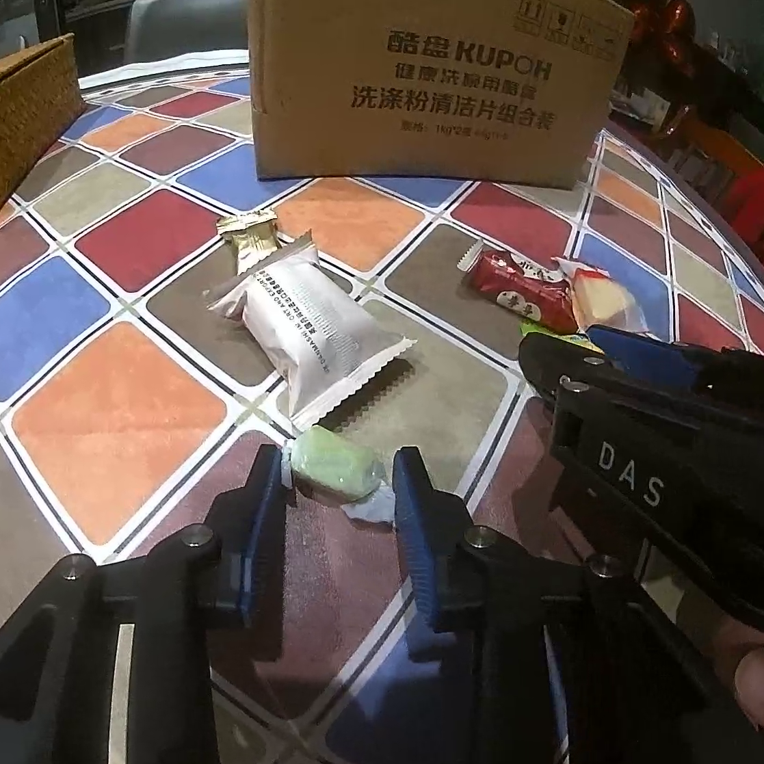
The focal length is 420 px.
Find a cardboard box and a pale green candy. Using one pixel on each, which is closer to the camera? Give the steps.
Cardboard box: pixel (397, 55), depth ~ 17.7 cm
Pale green candy: pixel (336, 465), depth ~ 11.8 cm
Compare the depths: 11.8 < 17.7
Closer: pale green candy
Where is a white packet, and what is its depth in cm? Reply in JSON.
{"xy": [321, 341], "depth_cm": 13.3}
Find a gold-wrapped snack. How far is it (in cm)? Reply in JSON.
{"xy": [253, 236], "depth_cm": 18.3}
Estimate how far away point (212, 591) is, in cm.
6.7
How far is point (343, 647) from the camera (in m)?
0.095
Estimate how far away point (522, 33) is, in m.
0.166
